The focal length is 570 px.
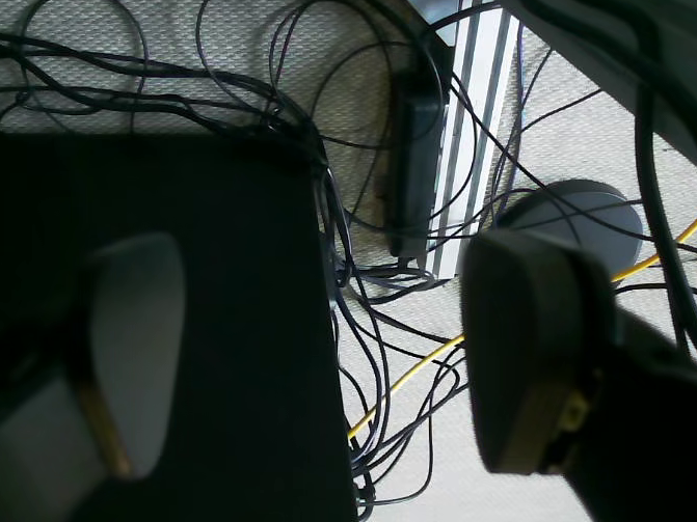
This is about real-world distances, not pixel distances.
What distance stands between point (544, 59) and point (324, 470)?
517 millimetres

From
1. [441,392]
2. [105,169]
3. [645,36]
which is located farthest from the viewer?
[441,392]

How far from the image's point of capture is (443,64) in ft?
1.989

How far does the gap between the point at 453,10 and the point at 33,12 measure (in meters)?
0.407

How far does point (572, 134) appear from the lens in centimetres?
68.6

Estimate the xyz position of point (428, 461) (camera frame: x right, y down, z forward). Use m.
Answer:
(0.126, 0.319, 0.876)

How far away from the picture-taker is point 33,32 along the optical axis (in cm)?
56.3

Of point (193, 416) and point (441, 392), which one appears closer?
point (193, 416)

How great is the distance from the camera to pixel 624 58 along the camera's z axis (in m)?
0.296

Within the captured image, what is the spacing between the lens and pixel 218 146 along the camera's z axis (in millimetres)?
609

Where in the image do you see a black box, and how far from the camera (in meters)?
[243, 339], 0.396 meters

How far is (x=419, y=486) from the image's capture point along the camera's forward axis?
2.981 ft

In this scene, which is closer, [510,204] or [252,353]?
[252,353]

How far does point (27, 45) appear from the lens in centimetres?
56.5

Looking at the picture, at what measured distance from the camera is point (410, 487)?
2.983ft

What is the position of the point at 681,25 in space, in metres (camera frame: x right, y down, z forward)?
(0.158, -0.112, 0.279)

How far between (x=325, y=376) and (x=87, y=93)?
1.369 ft

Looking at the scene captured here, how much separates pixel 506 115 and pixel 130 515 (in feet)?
1.838
